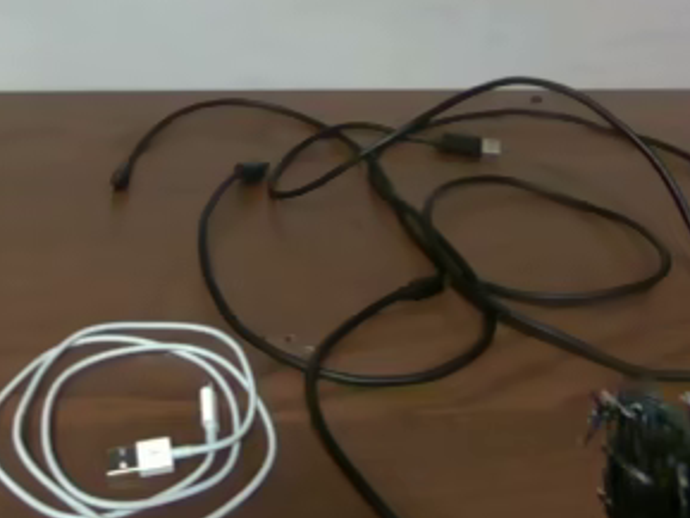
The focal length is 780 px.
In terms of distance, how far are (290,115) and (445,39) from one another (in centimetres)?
14.5

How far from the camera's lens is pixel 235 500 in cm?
28.8

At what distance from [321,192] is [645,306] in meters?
0.186

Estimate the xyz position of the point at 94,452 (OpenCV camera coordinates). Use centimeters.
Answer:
(-9.8, 7.6, 29.5)

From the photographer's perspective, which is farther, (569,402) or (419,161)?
(419,161)

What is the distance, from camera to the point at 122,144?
50.7 centimetres

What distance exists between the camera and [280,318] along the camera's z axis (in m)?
0.379

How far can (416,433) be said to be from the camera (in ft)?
1.087

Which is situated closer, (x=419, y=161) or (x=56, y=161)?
(x=56, y=161)

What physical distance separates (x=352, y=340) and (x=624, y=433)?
0.276m

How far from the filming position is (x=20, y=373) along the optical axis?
1.051 ft

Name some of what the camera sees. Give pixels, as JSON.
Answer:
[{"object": "white cable", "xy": [142, 459]}, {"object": "black cables", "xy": [426, 247]}]

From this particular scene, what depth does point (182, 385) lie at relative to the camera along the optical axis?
0.332 metres

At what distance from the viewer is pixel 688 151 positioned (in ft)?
1.948

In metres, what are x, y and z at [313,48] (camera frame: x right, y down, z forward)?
(-0.025, -0.164, 0.602)

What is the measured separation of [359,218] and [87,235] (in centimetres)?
15.8

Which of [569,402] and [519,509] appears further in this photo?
[569,402]

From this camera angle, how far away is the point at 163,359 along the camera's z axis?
34.4cm
